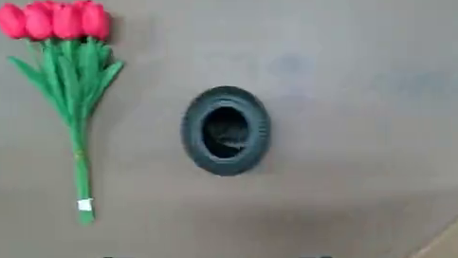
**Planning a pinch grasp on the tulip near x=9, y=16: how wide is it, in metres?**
It's about 0.033 metres across.

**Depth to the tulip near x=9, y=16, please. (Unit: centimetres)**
Approximately 46.2 centimetres.

